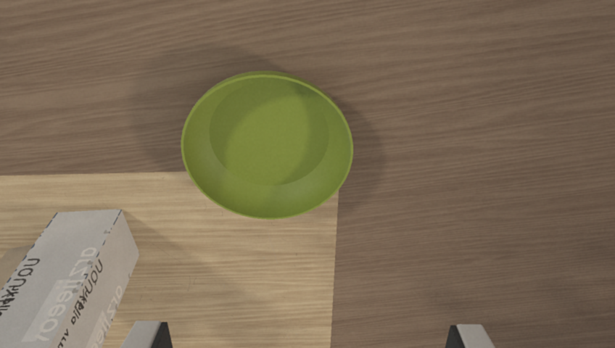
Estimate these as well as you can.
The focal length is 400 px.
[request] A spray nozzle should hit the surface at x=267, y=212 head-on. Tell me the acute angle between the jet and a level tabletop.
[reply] 9 degrees.
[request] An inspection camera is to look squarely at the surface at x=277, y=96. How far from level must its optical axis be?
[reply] 90 degrees.
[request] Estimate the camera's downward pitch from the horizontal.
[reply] 54 degrees.
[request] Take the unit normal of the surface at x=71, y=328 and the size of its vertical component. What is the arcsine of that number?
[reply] 0 degrees.
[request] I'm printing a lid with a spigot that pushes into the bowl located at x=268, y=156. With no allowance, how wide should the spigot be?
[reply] 10 cm.
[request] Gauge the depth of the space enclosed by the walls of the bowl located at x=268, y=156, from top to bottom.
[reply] 2 cm.
